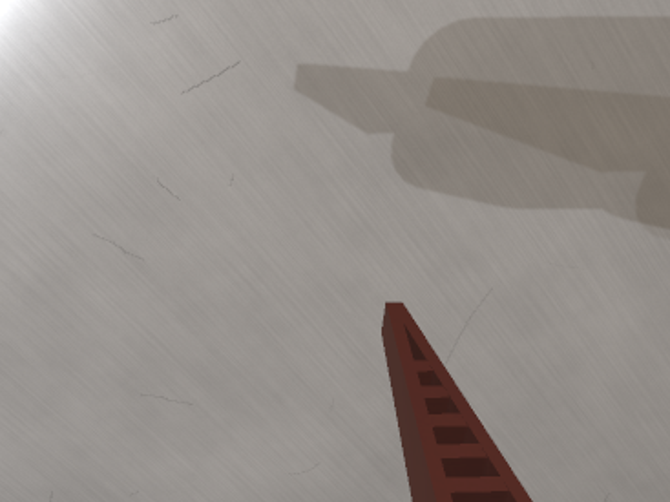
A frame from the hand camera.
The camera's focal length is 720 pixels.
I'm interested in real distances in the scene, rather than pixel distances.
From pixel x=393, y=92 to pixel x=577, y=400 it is 17 centimetres.
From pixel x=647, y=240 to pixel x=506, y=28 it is 11 centimetres.
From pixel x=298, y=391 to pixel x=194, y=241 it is 9 centimetres.
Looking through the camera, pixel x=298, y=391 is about 32 centimetres away.
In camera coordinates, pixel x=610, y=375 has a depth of 33 centimetres.
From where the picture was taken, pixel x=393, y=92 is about 25 centimetres away.
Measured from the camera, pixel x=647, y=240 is 29 centimetres away.
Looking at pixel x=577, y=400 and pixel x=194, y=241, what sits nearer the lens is pixel x=194, y=241.
